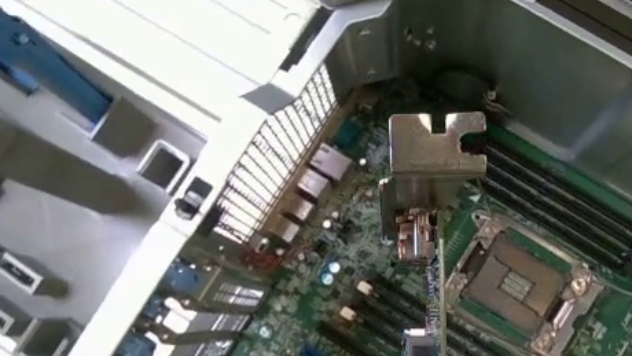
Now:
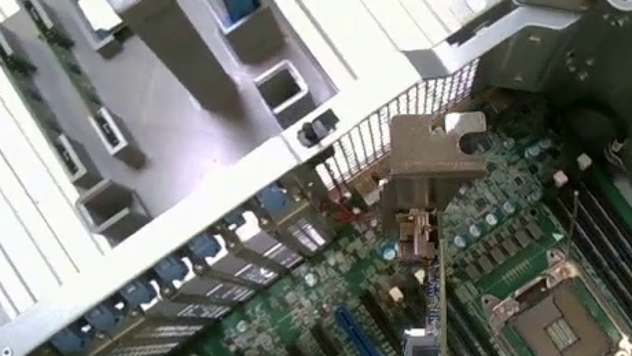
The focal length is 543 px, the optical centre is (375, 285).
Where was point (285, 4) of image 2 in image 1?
[139, 87]
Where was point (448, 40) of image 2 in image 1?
[282, 67]
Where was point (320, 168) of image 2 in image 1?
[218, 230]
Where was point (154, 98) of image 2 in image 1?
[52, 223]
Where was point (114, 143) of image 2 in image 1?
[30, 282]
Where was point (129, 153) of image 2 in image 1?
[49, 285]
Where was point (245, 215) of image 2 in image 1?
[166, 302]
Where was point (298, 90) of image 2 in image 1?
[181, 162]
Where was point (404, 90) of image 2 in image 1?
[256, 132]
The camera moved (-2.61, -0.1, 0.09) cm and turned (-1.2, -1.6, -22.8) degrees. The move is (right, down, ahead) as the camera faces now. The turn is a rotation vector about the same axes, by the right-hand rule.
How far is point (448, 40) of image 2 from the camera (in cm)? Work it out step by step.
Same point in image 1: (282, 67)
Lens distortion: small
With the camera's turn undone = (282, 67) rotated by (1.2, 1.6, 22.8) degrees = (391, 38)
Parallax in x = 391 - 448 = -57 px
Pixels from centre = 391 - 375 = 16 px
Depth = (focal length * move right - pixels from centre * move ahead) / parallax = (543 * (-2.61) - 16 * 0.09) / (-57) = (-1417.23 - 1.44) / (-57) = -1418.67 / (-57) = 24.9 cm
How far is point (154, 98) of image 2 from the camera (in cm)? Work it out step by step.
Same point in image 1: (52, 223)
Lens distortion: small
With the camera's turn undone = (52, 223) rotated by (1.2, 1.6, 22.8) degrees = (121, 96)
Parallax in x = 121 - 154 = -33 px
Pixels from centre = 121 - 375 = -254 px
Depth = (focal length * move right - pixels from centre * move ahead) / parallax = (543 * (-2.61) - (-254) * 0.09) / (-33) = (-1417.23 - (-22.86)) / (-33) = -1394.37 / (-33) = 42.3 cm
